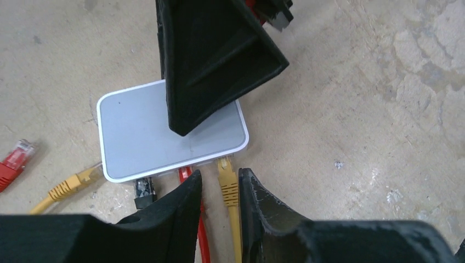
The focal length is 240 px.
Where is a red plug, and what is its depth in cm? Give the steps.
Pixel: (13, 164)
Opposite edges: (5, 158), (21, 172)
Size in the image = √((21 − 5)² + (172 − 158)²) = 21 px
Physical size ≈ 1.5 cm
Distance from the camera = focal length × physical size / size in the image = 240 × 1.5 / 21 = 17.1 cm
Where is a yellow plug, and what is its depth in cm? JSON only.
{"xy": [79, 180], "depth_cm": 16.6}
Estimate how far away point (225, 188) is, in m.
0.169
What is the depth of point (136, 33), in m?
0.219
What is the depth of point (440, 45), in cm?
21.5
